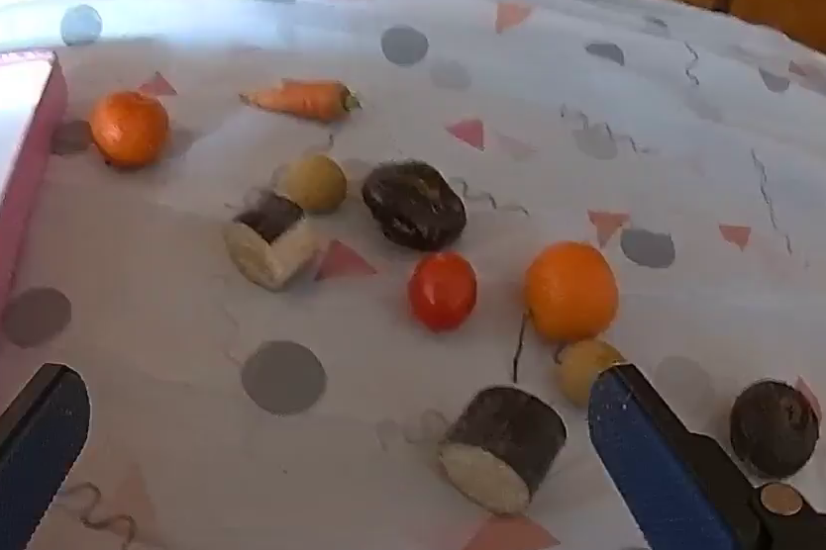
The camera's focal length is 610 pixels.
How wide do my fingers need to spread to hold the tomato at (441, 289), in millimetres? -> 26 mm
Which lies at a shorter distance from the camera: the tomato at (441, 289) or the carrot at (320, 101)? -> The tomato
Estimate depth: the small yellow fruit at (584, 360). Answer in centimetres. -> 20.2 cm
